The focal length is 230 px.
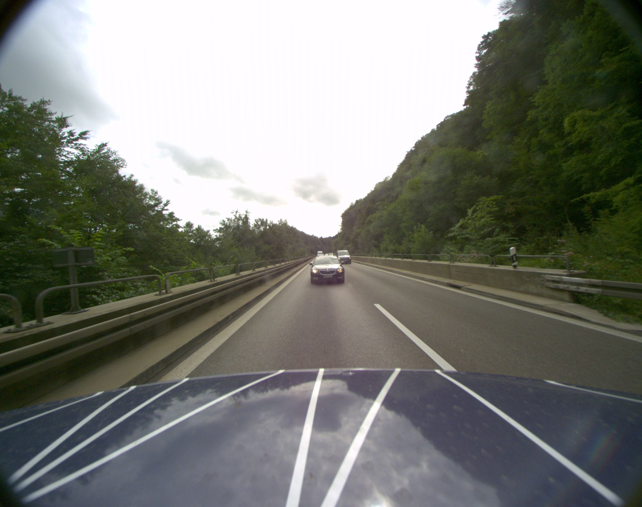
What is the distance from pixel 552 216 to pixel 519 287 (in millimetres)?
13924

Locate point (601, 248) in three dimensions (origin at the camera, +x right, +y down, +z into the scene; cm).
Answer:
(1071, -30, 865)

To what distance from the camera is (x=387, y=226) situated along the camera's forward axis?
146ft

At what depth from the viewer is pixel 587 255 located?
8486 mm

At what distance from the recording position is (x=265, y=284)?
11.7 m

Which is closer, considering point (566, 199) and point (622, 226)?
point (622, 226)

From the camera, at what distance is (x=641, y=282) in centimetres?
491

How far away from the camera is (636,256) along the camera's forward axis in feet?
23.0

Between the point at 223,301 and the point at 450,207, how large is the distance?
23549 mm

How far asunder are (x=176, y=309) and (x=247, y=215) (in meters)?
36.1

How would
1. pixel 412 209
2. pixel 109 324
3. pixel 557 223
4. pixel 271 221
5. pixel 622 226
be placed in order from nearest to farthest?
1. pixel 109 324
2. pixel 622 226
3. pixel 557 223
4. pixel 412 209
5. pixel 271 221

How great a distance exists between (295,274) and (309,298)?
10.3 meters

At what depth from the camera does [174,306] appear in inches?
177

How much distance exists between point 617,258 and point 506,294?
434cm

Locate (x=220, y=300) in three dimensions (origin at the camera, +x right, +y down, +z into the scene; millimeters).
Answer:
(-2792, 1228, 6187)

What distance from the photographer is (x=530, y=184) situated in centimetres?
1973

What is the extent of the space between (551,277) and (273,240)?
122ft

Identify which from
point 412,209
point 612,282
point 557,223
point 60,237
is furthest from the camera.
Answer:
point 412,209

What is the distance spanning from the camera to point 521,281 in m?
6.65

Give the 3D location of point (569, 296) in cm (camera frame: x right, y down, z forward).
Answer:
(588, 97, 535)

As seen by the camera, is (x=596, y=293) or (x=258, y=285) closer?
(x=596, y=293)

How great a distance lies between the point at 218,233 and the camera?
40194 millimetres

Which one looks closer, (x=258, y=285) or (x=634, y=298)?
(x=634, y=298)
